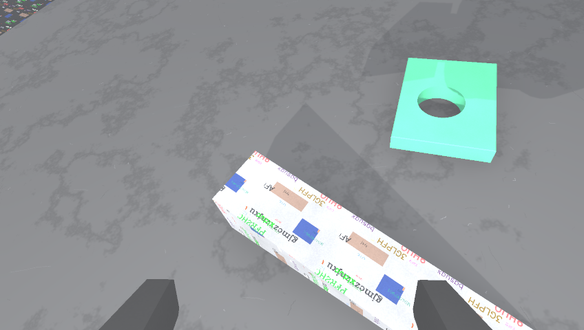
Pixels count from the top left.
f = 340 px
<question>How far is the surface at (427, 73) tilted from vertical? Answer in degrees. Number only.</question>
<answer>90</answer>
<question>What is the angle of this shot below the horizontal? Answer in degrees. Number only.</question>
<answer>53</answer>
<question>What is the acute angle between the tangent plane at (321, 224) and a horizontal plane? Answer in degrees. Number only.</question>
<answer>12</answer>
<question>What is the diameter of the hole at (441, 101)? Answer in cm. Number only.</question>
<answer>3.7</answer>
